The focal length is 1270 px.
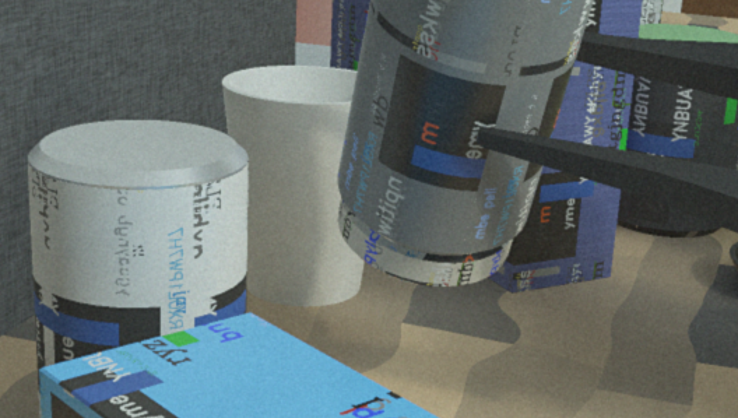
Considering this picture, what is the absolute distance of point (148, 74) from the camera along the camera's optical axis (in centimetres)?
130.8

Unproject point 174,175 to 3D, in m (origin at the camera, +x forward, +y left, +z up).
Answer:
(0.415, 0.063, 0.011)

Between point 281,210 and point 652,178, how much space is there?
0.211 m

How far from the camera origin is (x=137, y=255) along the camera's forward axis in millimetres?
417

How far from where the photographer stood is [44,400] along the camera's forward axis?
1.215 feet

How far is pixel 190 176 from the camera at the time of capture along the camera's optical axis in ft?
1.369

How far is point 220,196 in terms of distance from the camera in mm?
426

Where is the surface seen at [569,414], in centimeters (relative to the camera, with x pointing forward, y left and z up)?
(50.2, -8.0, -8.2)

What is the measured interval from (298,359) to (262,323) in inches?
1.15

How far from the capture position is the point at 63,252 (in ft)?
1.386

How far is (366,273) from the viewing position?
64.1 cm

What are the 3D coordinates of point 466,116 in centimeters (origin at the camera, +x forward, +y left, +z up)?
(41.9, -3.2, 3.0)

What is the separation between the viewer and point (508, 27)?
399 mm

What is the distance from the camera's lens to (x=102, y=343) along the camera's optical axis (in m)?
0.427
